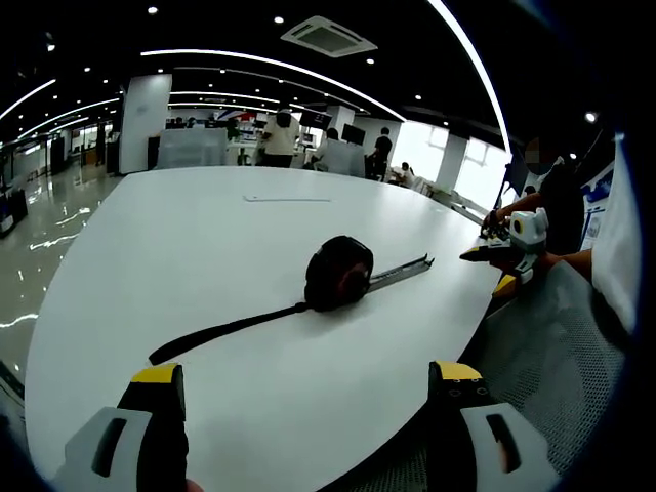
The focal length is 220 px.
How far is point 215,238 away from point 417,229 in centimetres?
62.2

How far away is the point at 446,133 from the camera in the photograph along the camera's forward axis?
436.8cm

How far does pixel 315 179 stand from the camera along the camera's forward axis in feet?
3.275

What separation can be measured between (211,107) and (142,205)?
24.176ft

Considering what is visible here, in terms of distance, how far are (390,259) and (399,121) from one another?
7.078 metres

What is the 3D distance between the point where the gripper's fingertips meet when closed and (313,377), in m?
0.086

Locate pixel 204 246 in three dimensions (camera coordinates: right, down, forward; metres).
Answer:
(-0.182, -0.023, 0.329)

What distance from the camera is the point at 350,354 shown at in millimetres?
216

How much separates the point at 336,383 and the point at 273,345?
0.242ft

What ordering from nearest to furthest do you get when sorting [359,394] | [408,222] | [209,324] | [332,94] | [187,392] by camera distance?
[187,392] → [359,394] → [209,324] → [408,222] → [332,94]

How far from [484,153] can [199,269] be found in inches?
241.35

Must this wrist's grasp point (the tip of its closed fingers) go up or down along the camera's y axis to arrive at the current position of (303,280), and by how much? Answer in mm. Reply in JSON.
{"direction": "up", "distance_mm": 30}

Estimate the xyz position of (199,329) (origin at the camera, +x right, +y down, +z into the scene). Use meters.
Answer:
(-0.121, 0.073, 0.199)

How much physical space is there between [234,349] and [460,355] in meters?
0.288

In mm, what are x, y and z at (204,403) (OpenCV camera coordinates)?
(-91, 119, 136)

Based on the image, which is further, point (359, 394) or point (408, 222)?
point (408, 222)

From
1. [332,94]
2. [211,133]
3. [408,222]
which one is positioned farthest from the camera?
[332,94]

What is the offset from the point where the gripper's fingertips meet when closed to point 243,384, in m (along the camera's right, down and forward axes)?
(-0.066, 0.051, 0.046)

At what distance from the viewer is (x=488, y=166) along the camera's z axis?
144.05 inches

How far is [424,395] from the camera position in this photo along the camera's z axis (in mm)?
177

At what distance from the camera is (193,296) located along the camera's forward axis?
23.3 cm

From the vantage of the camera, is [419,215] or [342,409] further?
[419,215]

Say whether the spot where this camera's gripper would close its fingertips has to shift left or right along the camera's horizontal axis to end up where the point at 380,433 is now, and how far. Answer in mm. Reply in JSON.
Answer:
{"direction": "right", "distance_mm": 55}

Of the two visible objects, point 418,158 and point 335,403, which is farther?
point 418,158

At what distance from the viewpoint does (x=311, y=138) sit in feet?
13.214

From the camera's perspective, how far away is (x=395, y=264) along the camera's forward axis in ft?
1.349

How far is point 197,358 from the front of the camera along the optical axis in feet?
0.559
